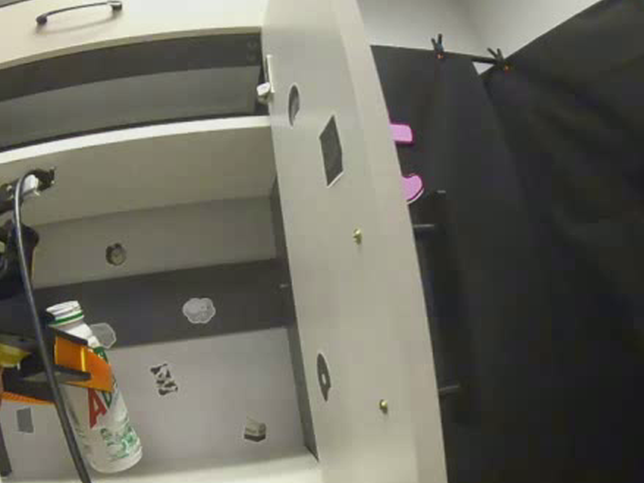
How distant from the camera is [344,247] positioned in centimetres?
30.8

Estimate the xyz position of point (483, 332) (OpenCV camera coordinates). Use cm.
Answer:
(39.0, 23.8, 106.2)

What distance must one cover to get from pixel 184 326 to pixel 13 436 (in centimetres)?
42.5

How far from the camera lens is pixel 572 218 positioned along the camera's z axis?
1.09m

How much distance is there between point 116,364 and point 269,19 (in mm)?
682

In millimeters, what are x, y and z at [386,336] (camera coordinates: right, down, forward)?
(34, 57, 241)

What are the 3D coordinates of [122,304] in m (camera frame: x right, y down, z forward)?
(-0.362, 0.120, 0.791)

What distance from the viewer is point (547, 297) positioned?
1127mm

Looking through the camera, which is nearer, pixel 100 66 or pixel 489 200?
pixel 100 66

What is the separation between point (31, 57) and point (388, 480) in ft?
2.26

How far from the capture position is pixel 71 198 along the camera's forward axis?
65.3cm

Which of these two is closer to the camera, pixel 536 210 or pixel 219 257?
pixel 219 257

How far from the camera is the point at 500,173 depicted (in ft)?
3.97

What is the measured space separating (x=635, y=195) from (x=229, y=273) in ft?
3.07

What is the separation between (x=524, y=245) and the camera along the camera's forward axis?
1.16 meters

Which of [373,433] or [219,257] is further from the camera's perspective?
[219,257]

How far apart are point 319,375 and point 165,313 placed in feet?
1.54

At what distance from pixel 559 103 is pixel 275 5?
0.95m

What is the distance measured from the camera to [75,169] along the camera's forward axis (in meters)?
0.55

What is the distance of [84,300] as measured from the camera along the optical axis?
30.51 inches

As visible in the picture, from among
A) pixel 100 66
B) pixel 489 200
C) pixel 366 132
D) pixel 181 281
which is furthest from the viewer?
pixel 489 200

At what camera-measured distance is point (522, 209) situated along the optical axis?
3.902ft

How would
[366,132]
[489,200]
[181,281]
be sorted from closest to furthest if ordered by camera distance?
[366,132] → [181,281] → [489,200]
